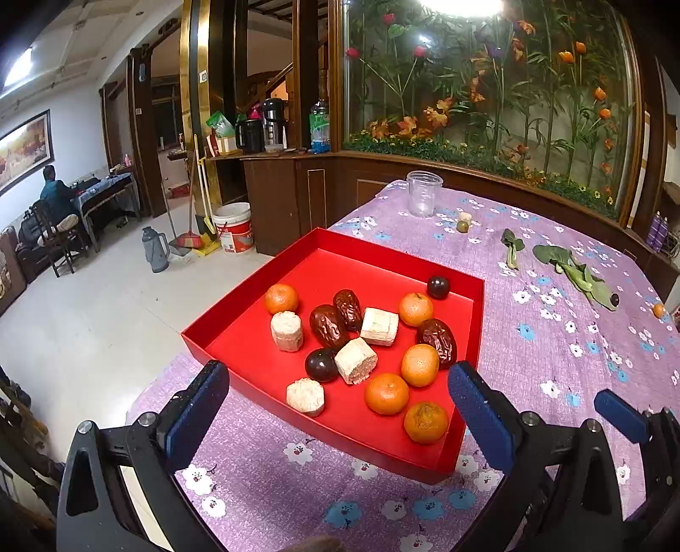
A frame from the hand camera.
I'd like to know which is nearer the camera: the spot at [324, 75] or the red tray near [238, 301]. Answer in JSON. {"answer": "red tray near [238, 301]"}
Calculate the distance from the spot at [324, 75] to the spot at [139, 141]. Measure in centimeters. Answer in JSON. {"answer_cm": 264.8}
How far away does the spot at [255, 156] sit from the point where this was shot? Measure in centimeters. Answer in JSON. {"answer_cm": 139.6}
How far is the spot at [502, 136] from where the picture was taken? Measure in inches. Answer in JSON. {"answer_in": 39.4}
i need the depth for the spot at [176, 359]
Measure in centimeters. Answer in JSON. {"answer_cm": 21.7}
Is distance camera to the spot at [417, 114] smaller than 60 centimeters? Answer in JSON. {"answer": false}
